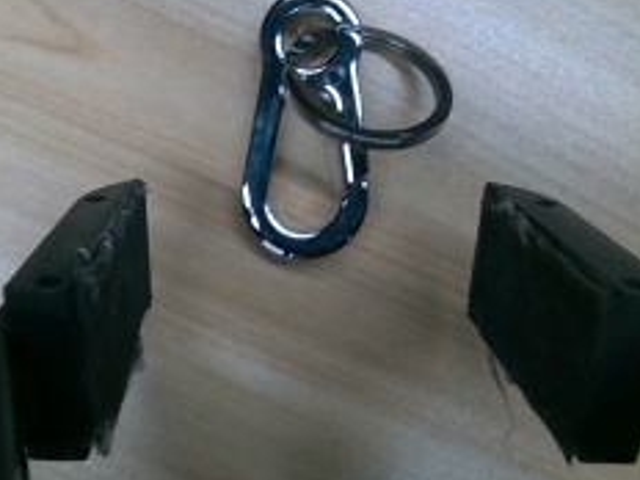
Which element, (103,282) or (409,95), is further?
(409,95)

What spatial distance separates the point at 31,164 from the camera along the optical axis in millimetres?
108

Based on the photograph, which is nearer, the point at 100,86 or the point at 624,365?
the point at 624,365

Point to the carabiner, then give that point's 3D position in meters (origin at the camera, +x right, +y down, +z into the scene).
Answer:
[302,144], at (-0.004, -0.018, 0.114)

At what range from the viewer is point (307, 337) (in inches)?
4.58

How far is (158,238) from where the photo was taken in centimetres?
11.2

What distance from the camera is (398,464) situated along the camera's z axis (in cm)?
12.0

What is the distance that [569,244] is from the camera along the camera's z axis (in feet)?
0.25

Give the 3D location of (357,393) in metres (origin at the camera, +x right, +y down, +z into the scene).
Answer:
(0.007, 0.029, 0.118)

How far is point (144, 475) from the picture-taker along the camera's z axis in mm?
114

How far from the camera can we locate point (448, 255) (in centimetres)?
11.8

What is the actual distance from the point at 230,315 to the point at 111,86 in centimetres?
4.9

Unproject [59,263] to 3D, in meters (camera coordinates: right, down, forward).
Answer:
(-0.030, 0.003, 0.067)

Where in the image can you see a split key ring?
(390, 81)

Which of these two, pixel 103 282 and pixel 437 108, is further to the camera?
pixel 437 108

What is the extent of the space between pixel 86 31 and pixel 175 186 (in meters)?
0.03

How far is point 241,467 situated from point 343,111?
0.07m

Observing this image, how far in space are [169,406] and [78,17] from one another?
0.249ft

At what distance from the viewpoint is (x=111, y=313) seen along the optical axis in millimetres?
75
